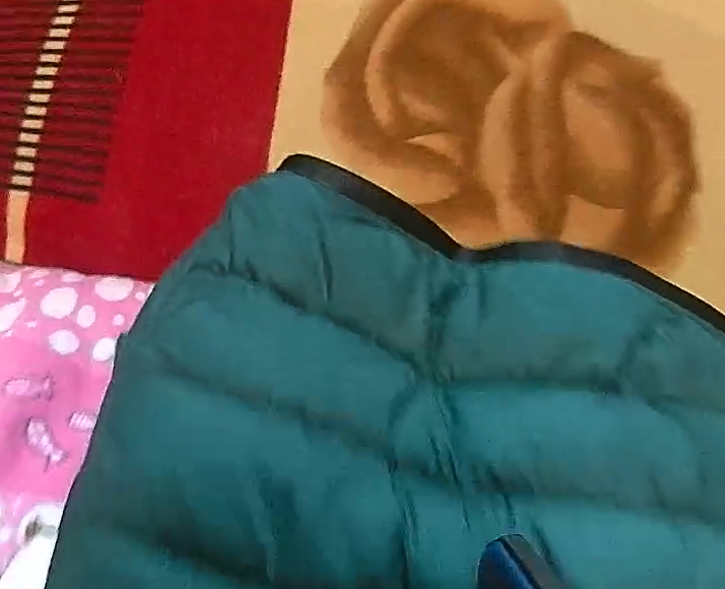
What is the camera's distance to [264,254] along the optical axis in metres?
0.182

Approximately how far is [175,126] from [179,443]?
0.219 metres

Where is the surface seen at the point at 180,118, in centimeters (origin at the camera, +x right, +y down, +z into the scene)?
(-9.1, -9.3, 30.7)

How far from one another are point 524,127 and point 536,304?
0.149m

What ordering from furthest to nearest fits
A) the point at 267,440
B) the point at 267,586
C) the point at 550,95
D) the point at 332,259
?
the point at 550,95, the point at 332,259, the point at 267,440, the point at 267,586

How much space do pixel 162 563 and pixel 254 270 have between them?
3.53 inches

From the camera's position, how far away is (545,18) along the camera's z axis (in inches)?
11.61

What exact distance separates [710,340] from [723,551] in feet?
0.261

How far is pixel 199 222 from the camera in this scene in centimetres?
30.9

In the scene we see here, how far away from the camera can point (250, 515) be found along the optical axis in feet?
0.404

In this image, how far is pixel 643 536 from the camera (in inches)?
4.97

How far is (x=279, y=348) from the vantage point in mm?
160

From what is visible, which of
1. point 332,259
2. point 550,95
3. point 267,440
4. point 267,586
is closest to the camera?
point 267,586

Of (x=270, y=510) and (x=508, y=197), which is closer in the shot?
(x=270, y=510)

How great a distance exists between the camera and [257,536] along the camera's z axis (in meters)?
0.120

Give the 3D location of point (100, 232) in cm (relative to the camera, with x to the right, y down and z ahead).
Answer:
(-13.6, -3.6, 30.9)

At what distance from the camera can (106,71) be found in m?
0.308

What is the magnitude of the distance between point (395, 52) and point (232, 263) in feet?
0.573

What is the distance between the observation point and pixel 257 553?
117 mm

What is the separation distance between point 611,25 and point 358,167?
16.0 cm

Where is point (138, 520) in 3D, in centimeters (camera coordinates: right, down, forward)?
(-4.6, 4.7, 11.9)

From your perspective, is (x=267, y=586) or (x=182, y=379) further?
(x=182, y=379)

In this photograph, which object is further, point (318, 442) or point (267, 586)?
point (318, 442)
